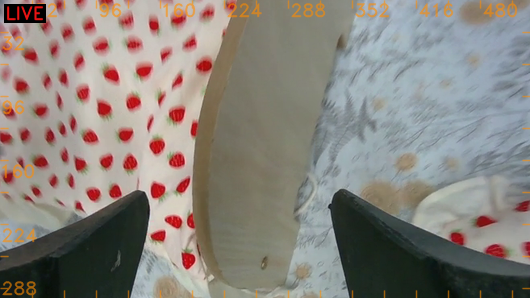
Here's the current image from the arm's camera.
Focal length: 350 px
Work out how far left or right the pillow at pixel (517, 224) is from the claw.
Right: 0.241 meters
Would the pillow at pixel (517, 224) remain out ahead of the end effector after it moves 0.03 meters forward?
Yes
